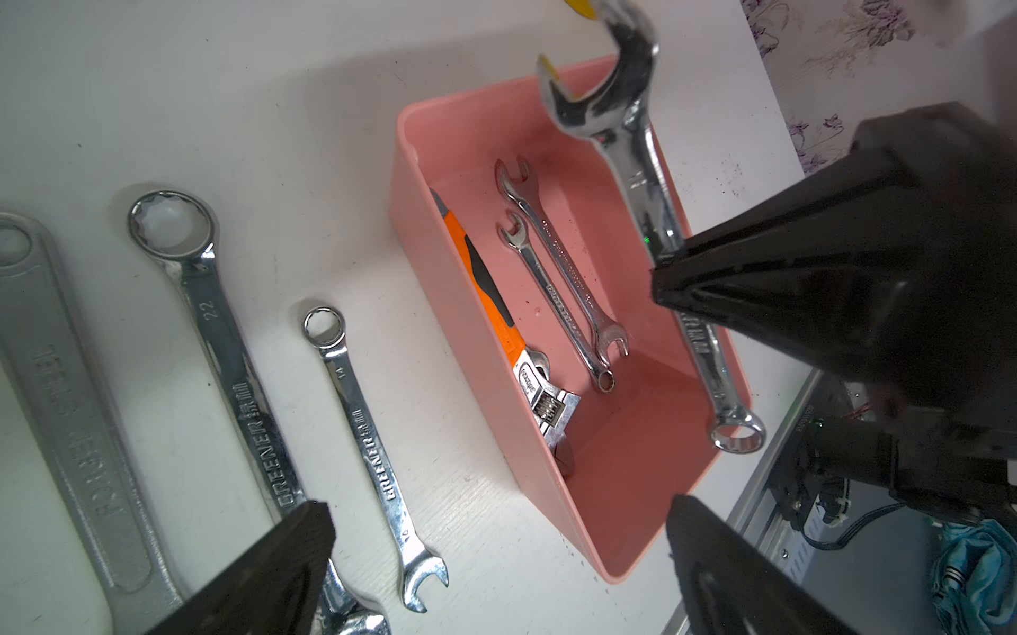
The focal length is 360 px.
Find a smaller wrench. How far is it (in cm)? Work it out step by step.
Position in the image: (517, 239)
Edges: (513, 229), (607, 392)
Apparent size = sqrt((607 - 513)^2 + (392 - 229)^2) = 188 px
True size: about 14.1 cm
Depth = focal length * true size / apparent size = 360 * 14.1 / 188 = 27.0 cm
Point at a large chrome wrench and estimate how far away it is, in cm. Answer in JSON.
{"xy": [100, 474], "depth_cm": 15.3}
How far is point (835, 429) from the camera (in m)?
0.394
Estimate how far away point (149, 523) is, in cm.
15.8
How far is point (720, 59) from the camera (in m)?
0.426
